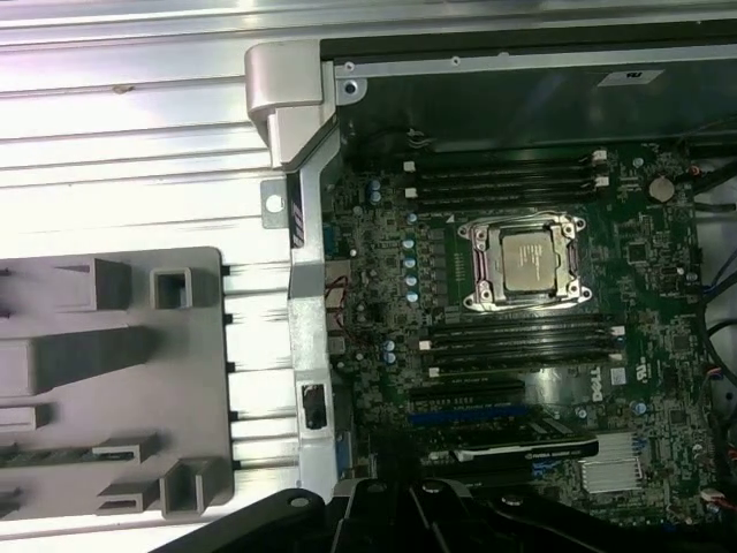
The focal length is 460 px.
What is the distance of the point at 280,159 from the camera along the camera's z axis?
8.34 inches

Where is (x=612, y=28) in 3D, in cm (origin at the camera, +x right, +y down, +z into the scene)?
(11.6, -12.1, 21.4)

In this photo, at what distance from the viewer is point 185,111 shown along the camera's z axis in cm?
37.8

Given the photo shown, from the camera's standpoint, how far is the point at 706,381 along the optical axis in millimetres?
347

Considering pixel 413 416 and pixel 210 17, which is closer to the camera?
pixel 413 416

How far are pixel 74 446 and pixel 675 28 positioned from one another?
47.9cm

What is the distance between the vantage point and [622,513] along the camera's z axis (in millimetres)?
356

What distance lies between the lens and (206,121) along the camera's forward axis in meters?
0.38

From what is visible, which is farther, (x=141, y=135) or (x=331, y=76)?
(x=141, y=135)

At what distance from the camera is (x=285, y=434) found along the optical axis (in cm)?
37.0

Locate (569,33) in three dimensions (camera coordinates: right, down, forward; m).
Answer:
(0.096, -0.118, 0.213)

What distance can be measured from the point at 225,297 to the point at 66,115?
20.3 centimetres

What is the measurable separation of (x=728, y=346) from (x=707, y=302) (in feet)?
0.19

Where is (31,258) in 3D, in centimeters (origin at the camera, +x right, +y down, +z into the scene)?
(-27.1, -2.0, 36.5)

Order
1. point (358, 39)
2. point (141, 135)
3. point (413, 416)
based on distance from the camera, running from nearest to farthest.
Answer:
point (358, 39), point (413, 416), point (141, 135)

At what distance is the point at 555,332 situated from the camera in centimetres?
35.6

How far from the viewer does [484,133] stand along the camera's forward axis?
1.091 ft

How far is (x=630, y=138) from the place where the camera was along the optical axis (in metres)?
0.36

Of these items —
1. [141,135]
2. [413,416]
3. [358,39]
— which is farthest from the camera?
[141,135]

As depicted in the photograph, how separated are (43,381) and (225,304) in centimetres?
15.3

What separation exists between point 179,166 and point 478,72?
264mm

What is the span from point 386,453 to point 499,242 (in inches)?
9.58

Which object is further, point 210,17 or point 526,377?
point 210,17
